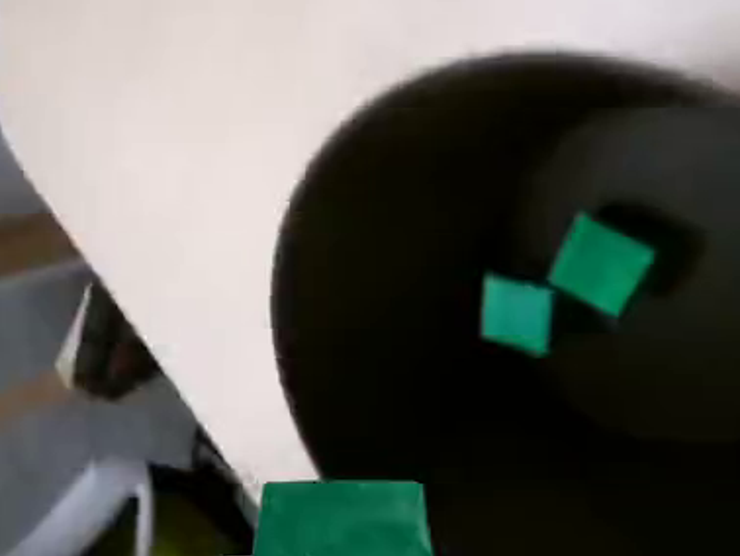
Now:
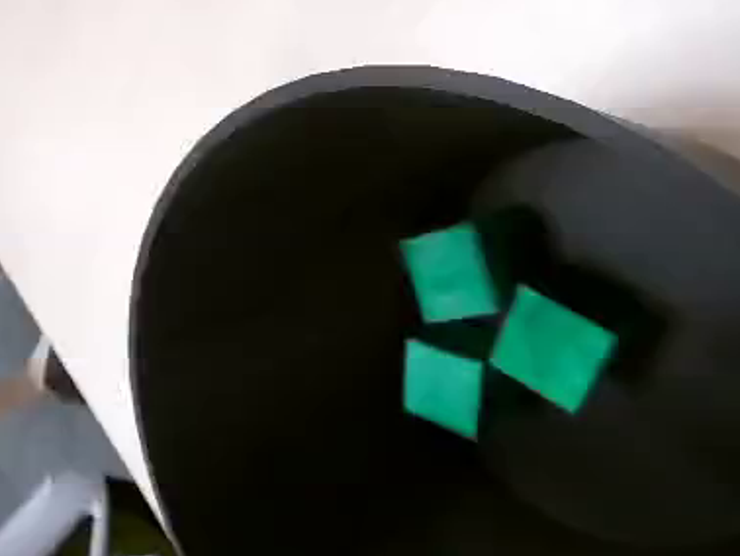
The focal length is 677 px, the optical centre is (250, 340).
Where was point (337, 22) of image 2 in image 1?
[382, 30]
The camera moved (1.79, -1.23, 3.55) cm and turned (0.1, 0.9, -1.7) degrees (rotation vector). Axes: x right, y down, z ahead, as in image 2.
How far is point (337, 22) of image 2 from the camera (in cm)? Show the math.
Match in image 1: (382, 30)
Lens distortion: small
With the camera's turn undone = (382, 30) rotated by (-0.1, -0.9, 1.7) degrees = (380, 36)
Shift in x = 380 − 337 = 43 px
Pixels from centre = 380 − 250 = 130 px
Depth = (focal length × move right − pixels from centre × move ahead) / shift = (677 × 1.79 − 130 × 3.55) / 43 = (1211.83 − 461.5) / 43 = 750.33 / 43 = 17.4 cm
